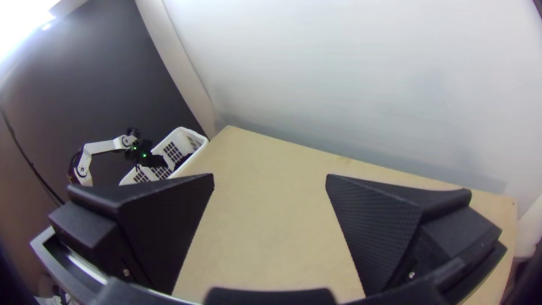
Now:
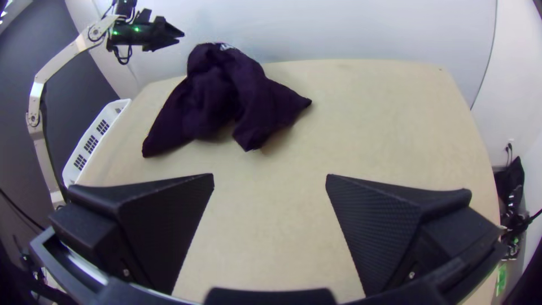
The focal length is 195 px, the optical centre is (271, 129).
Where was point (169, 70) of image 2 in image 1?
[252, 113]
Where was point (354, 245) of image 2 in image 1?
on the gripper
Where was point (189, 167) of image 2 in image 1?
[277, 275]
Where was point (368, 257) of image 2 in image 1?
on the gripper
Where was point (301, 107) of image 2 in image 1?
hidden
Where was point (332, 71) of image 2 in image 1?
hidden
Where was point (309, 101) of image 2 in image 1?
hidden
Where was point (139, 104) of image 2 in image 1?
[218, 154]
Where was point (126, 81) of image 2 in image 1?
[201, 102]
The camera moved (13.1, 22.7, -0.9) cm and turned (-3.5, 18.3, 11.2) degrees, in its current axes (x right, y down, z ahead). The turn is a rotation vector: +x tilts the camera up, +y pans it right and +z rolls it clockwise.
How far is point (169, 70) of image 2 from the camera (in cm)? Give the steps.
Same point in image 1: (252, 113)
Lens distortion: too large to triangulate
Estimated depth ≈ 90.0 cm
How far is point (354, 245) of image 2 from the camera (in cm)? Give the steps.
Same point in image 1: it moves with the camera, so can't triangulate
Estimated depth ≈ 7.3 cm
